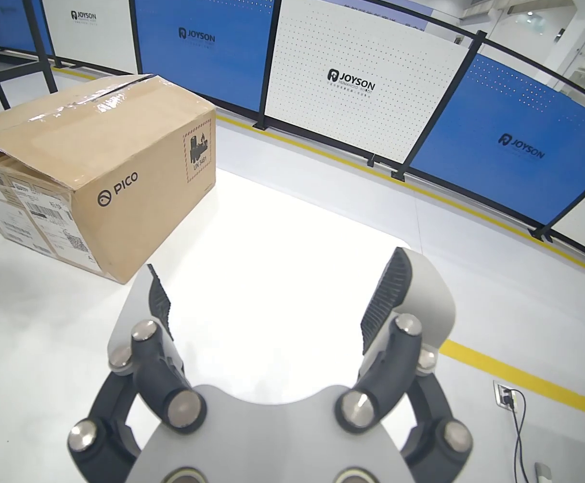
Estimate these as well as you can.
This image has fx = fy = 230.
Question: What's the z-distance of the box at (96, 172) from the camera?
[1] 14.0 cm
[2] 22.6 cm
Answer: 2

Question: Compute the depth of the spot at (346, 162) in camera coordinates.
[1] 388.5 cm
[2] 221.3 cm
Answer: 2

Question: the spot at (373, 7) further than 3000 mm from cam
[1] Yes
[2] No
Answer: 2

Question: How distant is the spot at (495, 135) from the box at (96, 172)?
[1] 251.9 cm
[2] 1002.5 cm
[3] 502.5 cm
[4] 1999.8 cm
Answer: 1

